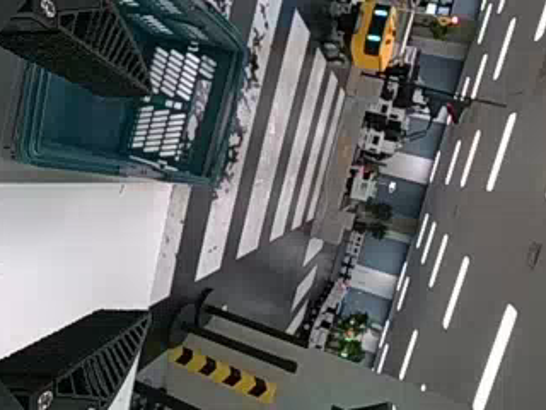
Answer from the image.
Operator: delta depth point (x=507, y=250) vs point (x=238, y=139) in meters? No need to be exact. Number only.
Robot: 1.6
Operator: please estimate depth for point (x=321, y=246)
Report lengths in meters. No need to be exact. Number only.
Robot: 8.9
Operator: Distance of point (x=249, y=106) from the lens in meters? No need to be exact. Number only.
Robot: 2.8
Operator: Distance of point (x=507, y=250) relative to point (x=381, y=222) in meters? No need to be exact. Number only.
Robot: 11.0
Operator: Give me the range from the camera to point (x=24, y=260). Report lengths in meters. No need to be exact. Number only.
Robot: 0.5
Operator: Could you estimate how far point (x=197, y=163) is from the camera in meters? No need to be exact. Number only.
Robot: 0.5
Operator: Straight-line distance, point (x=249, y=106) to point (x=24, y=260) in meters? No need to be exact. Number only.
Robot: 2.5
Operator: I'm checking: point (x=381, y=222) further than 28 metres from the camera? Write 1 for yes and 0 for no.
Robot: 0
